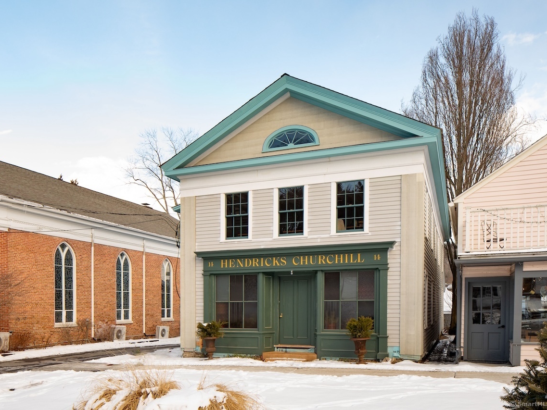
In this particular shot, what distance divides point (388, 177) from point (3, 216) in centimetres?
1374

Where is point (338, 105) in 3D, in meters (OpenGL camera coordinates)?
(1.90, 2.89, -13.92)

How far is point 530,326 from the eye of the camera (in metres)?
11.8

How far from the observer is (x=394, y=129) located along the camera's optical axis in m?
13.5

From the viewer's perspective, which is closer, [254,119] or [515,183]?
[515,183]

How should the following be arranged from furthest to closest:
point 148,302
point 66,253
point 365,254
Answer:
point 148,302 > point 66,253 > point 365,254

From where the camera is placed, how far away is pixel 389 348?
12.9 meters

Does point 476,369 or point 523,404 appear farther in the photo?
point 476,369

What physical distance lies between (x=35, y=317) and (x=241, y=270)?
9248mm

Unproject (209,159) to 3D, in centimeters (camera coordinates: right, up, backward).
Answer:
(-218, 155, -1622)

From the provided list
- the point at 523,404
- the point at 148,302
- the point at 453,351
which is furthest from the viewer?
the point at 148,302

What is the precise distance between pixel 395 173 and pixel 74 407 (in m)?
9.78

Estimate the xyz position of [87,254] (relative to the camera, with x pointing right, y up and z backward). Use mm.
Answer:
(-8338, -2220, -21591)

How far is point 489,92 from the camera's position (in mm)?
23201

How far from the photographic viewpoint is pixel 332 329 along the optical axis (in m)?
13.7

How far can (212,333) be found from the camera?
14.6 meters

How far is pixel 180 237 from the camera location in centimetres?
1685

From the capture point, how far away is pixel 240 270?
1500 cm

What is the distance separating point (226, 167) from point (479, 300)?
28.0 feet

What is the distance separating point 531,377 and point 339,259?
28.0 ft

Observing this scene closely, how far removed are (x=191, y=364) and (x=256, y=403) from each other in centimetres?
727

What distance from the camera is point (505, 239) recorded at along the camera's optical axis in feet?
39.8

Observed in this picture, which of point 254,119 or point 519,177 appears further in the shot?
point 254,119
